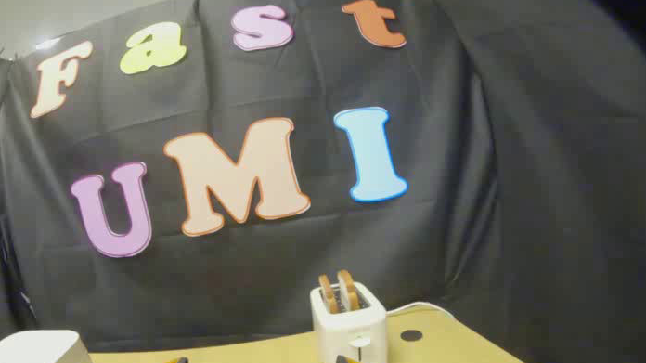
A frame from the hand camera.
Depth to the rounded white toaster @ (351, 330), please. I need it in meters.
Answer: 0.438 meters
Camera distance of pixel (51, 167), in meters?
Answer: 0.653 meters
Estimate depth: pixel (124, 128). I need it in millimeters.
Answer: 722 millimeters
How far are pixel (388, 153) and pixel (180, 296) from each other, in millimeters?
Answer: 774 millimeters
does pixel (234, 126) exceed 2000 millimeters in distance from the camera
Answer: no
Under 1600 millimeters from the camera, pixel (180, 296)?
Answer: yes
